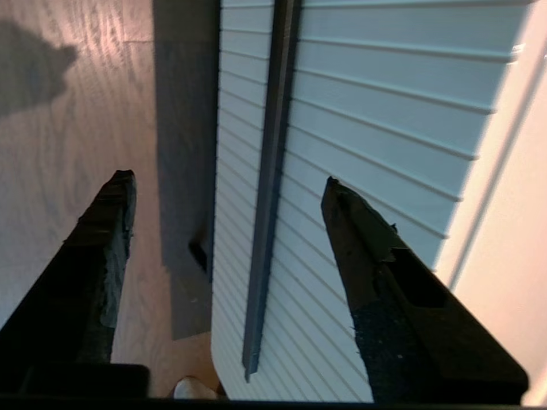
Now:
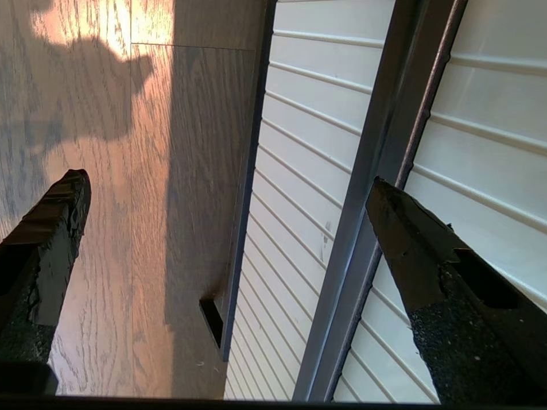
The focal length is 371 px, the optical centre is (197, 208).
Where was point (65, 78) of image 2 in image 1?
[77, 71]
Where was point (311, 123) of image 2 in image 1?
[247, 85]
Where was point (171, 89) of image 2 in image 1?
[155, 75]
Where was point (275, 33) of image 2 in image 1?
[223, 29]
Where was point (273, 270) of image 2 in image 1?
[235, 191]
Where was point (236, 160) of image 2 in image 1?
[207, 127]
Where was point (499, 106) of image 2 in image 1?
[320, 60]
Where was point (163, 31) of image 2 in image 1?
[146, 32]
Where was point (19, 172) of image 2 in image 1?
[45, 144]
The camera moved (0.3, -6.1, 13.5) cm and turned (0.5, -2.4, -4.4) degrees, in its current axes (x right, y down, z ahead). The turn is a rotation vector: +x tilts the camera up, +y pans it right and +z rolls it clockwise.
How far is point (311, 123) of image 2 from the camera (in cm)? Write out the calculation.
Same point in image 1: (247, 85)
Lens distortion: small
Without the rotation = (247, 85) rotated by (-0.5, 2.4, 4.4) degrees = (272, 93)
Disparity in x = 272 - 311 = -39 px
Pixels from centre = 272 - 197 = 75 px
Depth = (focal length * move right - pixels from centre * move ahead) / disparity = (371 * 0.3 - 75 * 13.5) / (-39) = (111.3 - 1012.5) / (-39) = -901.2 / (-39) = 23.1 cm
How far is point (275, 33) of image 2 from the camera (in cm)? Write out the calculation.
Same point in image 1: (223, 29)
Lens distortion: small
Without the rotation = (223, 29) rotated by (-0.5, 2.4, 4.4) degrees = (252, 35)
Disparity in x = 252 - 275 = -23 px
Pixels from centre = 252 - 197 = 55 px
Depth = (focal length * move right - pixels from centre * move ahead) / disparity = (371 * 0.3 - 55 * 13.5) / (-23) = (111.3 - 742.5) / (-23) = -631.2 / (-23) = 27.4 cm
